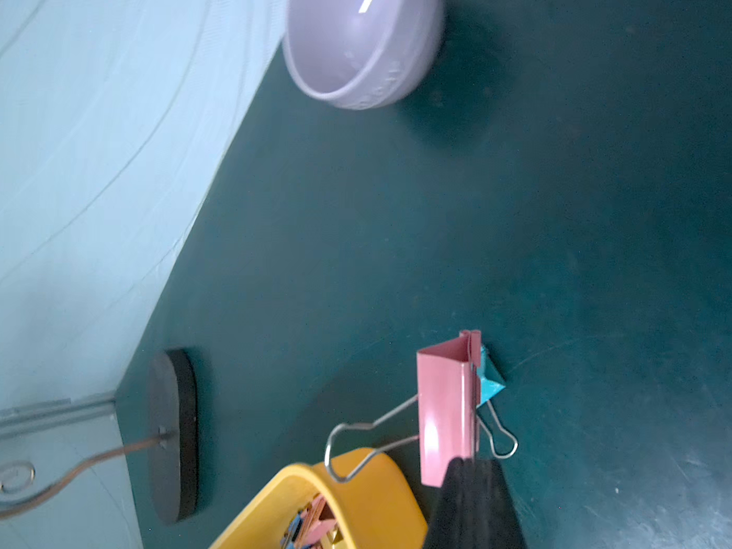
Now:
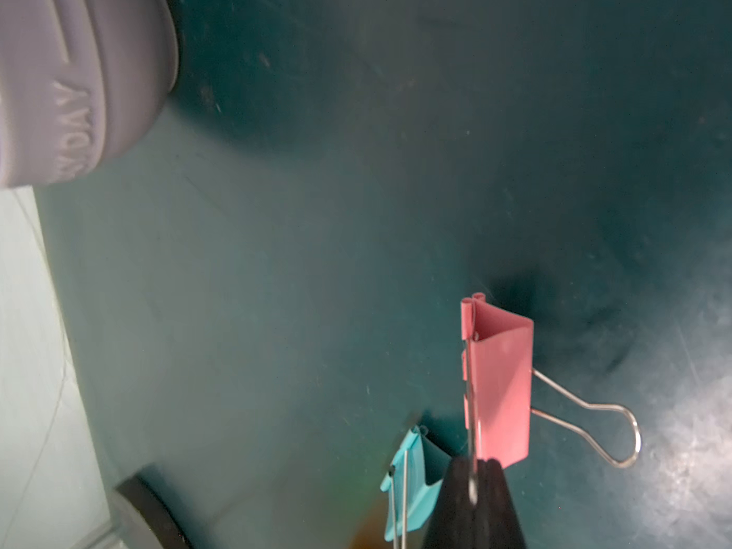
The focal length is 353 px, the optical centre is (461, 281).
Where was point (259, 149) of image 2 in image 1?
[455, 137]
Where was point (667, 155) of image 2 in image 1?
[706, 213]
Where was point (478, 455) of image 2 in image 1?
on the gripper
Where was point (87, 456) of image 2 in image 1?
[141, 322]
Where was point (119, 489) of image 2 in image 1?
[167, 353]
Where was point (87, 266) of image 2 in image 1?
[258, 171]
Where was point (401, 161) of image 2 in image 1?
[549, 172]
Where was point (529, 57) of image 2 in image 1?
[647, 142]
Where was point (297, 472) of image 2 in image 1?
[354, 371]
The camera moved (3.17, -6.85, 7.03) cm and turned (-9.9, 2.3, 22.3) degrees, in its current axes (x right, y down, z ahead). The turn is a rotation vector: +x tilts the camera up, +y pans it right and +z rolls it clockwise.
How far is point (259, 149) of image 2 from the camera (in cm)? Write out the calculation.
In image 1: (455, 137)
Lens distortion: small, but non-square pixels can throw off triangulation
Depth by eye ≈ 15.4 cm
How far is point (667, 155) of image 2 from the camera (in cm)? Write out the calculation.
In image 1: (706, 213)
Lens distortion: small, but non-square pixels can throw off triangulation
Depth by eye ≈ 8.9 cm
